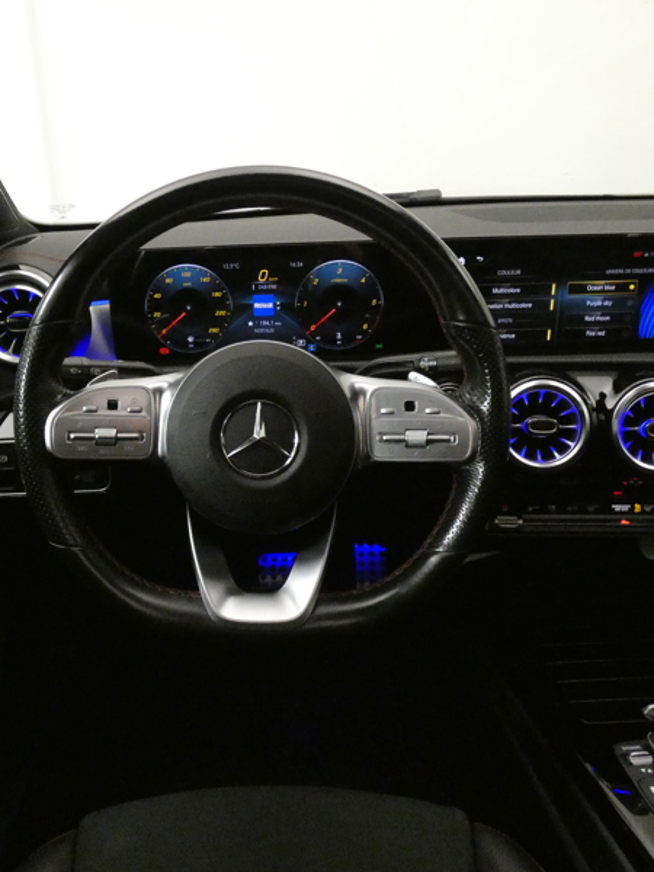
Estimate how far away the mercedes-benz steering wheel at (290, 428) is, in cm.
52.6
